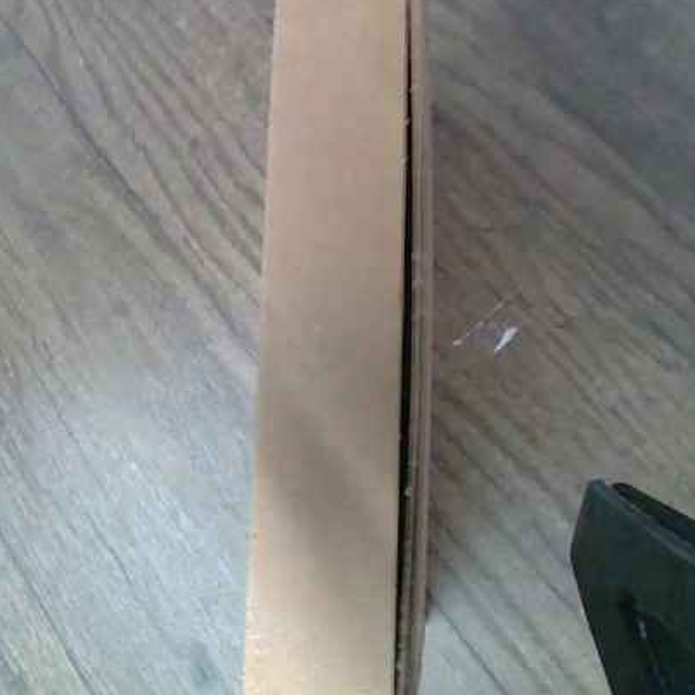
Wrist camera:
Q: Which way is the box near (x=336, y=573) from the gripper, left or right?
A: right
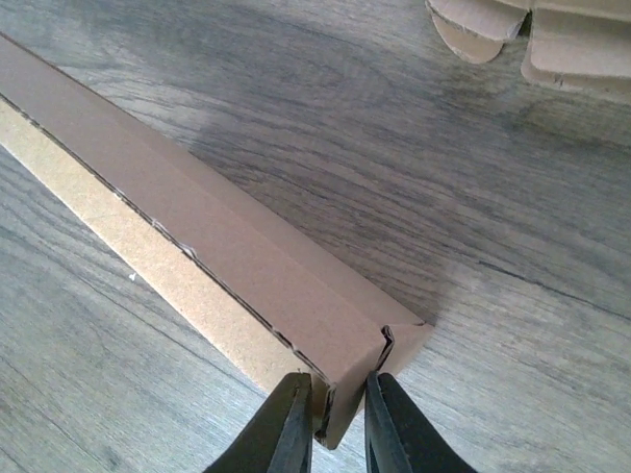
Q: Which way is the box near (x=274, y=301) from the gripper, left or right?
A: left
